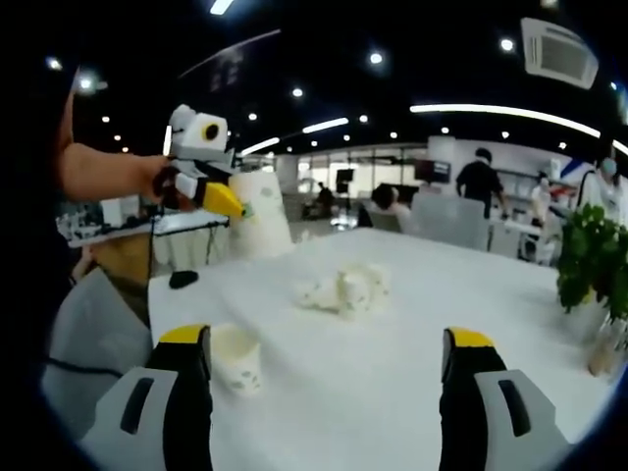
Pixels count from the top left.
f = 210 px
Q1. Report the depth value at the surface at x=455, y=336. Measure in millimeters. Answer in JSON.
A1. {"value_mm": 83}

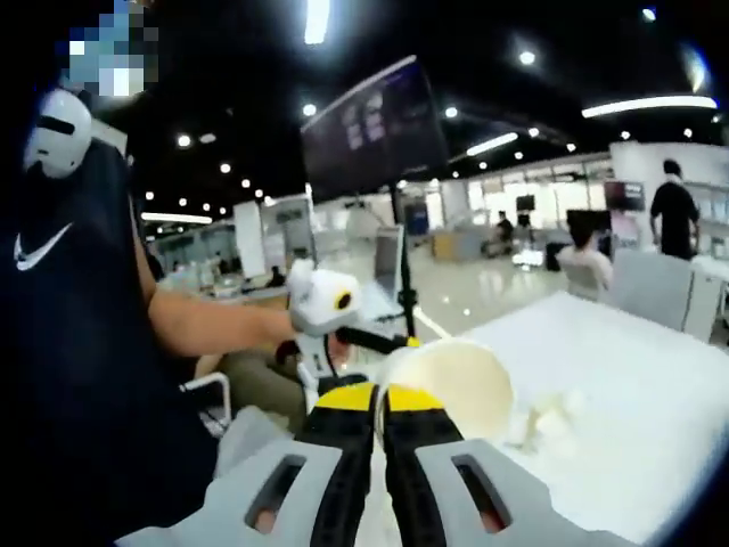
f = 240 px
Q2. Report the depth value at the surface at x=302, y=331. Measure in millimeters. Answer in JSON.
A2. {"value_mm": 266}

